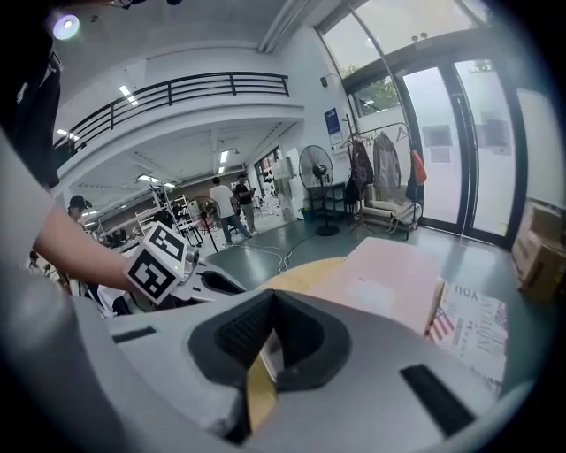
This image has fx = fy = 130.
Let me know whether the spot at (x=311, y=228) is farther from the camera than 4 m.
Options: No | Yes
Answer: No
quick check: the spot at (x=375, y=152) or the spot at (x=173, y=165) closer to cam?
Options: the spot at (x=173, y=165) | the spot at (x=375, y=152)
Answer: the spot at (x=375, y=152)
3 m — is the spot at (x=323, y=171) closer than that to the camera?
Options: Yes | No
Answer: Yes
